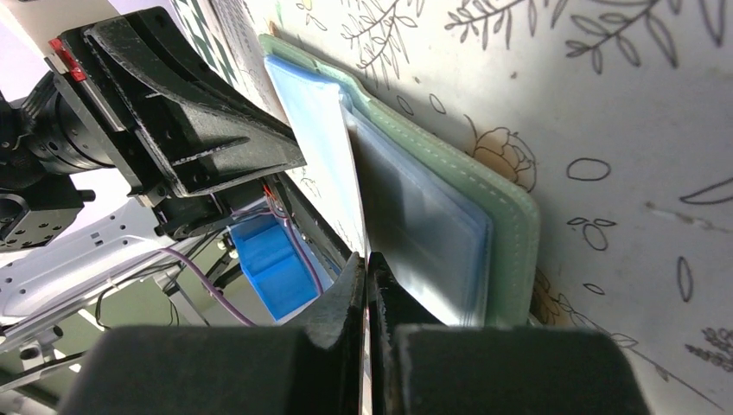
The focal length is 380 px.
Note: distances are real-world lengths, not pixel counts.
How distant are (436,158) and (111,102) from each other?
0.619 feet

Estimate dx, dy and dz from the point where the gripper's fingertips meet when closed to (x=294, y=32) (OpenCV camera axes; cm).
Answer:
(-3.0, -9.2, 0.3)

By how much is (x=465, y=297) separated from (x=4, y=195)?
30.7 cm

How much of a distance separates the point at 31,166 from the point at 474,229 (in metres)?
0.297

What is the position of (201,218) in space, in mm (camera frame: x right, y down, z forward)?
(-213, 8, 472)

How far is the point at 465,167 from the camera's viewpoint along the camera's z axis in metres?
0.083

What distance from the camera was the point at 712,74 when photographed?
0.137 feet

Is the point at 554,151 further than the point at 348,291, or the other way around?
the point at 348,291

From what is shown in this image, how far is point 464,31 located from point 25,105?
0.283m

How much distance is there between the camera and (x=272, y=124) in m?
0.216

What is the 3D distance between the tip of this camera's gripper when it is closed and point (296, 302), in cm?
74.7

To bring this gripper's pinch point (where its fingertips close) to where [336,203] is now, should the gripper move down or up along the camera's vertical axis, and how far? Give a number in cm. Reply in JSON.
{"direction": "up", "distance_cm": 2.3}

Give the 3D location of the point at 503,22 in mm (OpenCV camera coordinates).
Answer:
(22, -32, 62)

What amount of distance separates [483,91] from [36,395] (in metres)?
3.990

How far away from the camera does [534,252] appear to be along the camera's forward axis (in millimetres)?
79

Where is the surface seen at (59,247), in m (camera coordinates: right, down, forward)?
(-0.353, 0.041, 0.419)

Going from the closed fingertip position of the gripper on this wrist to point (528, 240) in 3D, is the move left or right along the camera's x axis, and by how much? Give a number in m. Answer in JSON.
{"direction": "right", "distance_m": 0.034}

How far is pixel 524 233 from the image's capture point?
3.02 inches

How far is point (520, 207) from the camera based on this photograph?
0.075 meters

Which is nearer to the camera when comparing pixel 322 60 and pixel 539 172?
pixel 539 172

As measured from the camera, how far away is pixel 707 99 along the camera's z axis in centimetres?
4.3

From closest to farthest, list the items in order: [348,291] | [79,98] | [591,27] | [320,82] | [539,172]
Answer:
[591,27] → [539,172] → [348,291] → [320,82] → [79,98]

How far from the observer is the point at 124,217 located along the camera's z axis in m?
0.445

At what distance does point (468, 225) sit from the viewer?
0.276 feet

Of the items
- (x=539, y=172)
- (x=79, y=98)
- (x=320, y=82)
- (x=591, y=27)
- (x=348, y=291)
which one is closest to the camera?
(x=591, y=27)

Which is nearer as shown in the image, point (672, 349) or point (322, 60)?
point (672, 349)

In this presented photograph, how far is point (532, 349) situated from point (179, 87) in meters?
0.221
